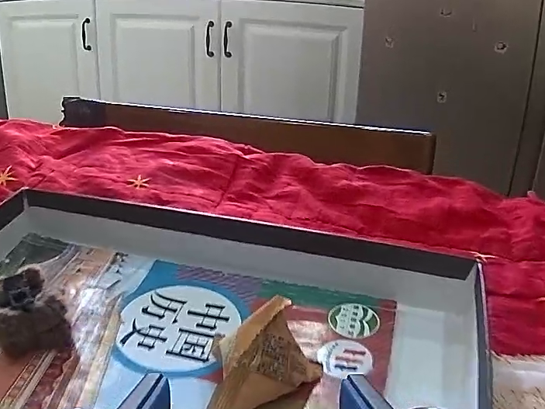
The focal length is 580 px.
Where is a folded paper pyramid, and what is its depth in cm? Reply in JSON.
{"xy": [267, 367], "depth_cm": 27.0}
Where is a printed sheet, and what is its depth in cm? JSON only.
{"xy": [176, 319], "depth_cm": 33.4}
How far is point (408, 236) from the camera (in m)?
0.438
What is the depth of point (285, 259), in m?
0.365
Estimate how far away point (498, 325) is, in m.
0.337
